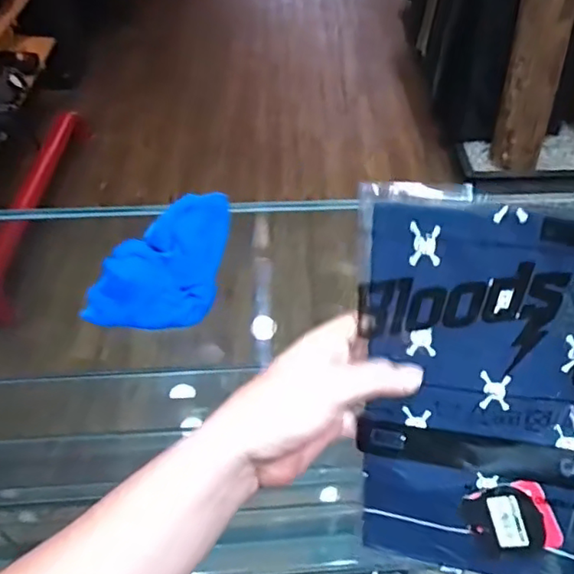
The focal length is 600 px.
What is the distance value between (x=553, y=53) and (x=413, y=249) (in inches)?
100.80

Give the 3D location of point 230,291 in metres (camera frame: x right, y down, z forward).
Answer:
(-0.219, 0.037, 2.569)

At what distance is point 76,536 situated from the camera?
371 millimetres

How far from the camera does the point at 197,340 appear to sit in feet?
8.154

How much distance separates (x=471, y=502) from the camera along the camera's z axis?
0.417 meters

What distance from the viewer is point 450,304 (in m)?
0.396

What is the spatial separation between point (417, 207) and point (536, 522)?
0.239 m

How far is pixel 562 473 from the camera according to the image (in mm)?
388

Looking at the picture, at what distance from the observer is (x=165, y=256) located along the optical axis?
696mm

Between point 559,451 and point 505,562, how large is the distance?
0.097 metres

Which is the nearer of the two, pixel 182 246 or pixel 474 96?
pixel 182 246

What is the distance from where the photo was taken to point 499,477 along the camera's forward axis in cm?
40.4

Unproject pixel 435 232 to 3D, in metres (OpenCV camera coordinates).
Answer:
(0.099, -0.034, 0.384)

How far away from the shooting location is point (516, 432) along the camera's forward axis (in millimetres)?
401

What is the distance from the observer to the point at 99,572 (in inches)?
14.07

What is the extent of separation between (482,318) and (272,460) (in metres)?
0.168

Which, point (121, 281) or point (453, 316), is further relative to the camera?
point (121, 281)

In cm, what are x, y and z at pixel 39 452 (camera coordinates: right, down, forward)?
(-56.6, 39.7, 143.7)

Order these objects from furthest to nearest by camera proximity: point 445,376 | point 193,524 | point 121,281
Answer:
point 121,281 → point 445,376 → point 193,524

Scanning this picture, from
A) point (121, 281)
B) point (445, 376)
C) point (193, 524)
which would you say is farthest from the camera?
point (121, 281)

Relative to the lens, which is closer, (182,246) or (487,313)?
(487,313)

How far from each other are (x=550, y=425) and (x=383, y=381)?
0.410 feet

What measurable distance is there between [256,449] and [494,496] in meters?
0.181
